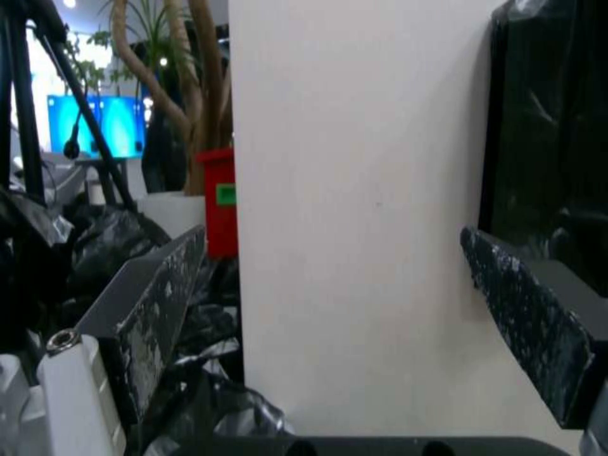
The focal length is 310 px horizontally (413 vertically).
* **the point at (451, 108) depth (from camera):** 49 cm
* **farther from camera (the point at (297, 39) vs the point at (216, 66)):** the point at (216, 66)
* **depth reading for the point at (192, 54):** 106 cm
* **range to the point at (430, 137):** 50 cm
* **line length the point at (312, 44) to the point at (192, 54):** 68 cm
* **the point at (442, 320) z-depth:** 52 cm
* **the point at (312, 44) camera range:** 55 cm
* **Distance (the point at (216, 66), the point at (451, 108)):** 72 cm
